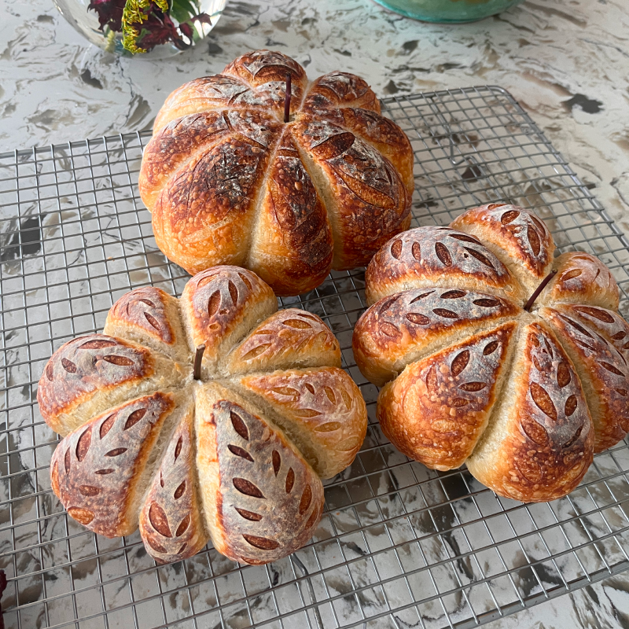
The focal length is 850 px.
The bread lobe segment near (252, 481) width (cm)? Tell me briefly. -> Probably around 6.0 centimeters.
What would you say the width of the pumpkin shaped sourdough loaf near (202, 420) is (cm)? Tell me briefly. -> I'd estimate 17.9 centimeters.
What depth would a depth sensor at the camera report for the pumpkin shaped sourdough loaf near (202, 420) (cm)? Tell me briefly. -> Around 47.3 centimeters.
